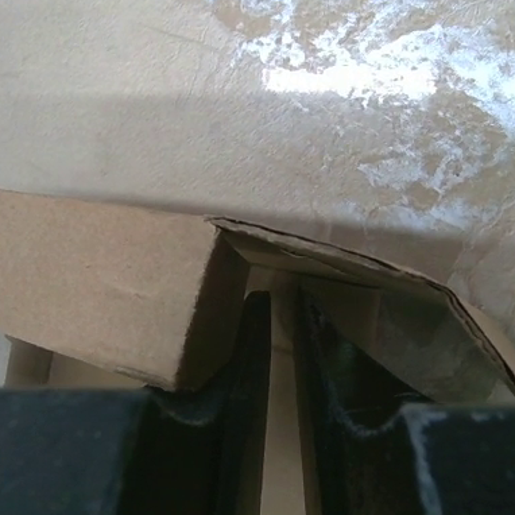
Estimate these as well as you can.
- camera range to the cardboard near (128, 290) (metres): 0.082
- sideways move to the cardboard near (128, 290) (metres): left 0.023
